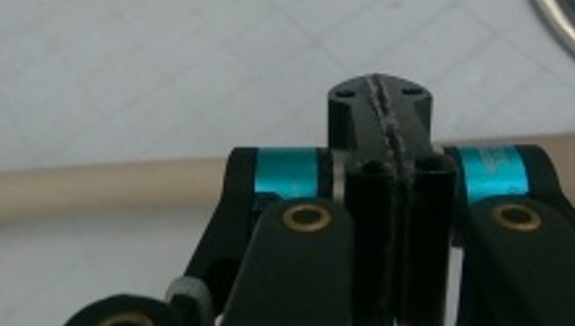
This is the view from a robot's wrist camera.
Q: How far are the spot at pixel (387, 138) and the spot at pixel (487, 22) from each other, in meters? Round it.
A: 0.13 meters
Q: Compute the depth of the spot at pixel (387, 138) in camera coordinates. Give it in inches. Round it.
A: 3 inches
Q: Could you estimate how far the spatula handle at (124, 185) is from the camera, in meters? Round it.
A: 0.17 meters
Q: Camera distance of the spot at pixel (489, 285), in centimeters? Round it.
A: 6 centimeters
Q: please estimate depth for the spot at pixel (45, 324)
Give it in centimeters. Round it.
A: 16 centimeters
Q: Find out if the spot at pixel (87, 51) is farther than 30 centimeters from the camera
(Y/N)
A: N
